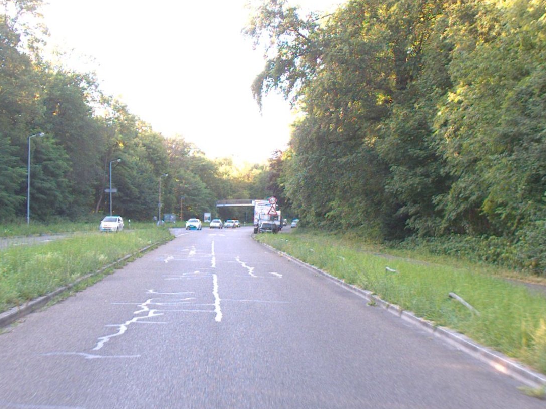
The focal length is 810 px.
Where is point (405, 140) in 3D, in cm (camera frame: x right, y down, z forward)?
(582, -269, 3641)

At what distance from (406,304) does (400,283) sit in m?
0.96

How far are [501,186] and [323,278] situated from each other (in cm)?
514

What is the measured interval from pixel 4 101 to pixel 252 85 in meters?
40.1

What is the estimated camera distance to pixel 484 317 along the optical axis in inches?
398

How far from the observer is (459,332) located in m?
10.7

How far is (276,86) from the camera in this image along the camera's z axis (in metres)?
43.9

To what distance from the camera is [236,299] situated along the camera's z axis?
49.8ft

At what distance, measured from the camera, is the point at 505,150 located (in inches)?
877

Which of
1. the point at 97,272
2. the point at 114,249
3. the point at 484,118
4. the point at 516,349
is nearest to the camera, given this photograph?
the point at 516,349

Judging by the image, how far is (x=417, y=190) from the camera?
37445 millimetres

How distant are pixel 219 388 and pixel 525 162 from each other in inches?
608

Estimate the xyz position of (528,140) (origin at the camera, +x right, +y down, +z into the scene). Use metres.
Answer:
(6.16, -1.47, 20.22)

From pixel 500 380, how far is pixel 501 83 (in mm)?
18179

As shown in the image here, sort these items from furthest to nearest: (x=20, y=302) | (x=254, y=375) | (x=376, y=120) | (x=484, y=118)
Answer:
(x=376, y=120) > (x=484, y=118) > (x=20, y=302) > (x=254, y=375)

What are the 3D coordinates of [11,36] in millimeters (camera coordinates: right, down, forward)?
(-22417, -13779, 68505)

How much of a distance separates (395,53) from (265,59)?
7485 mm

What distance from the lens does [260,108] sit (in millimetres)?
44453

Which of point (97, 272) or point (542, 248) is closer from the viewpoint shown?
point (97, 272)

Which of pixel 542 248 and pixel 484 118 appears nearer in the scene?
pixel 542 248

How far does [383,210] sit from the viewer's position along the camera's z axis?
4297cm

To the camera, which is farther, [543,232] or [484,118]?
[484,118]

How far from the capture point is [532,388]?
7.71 metres
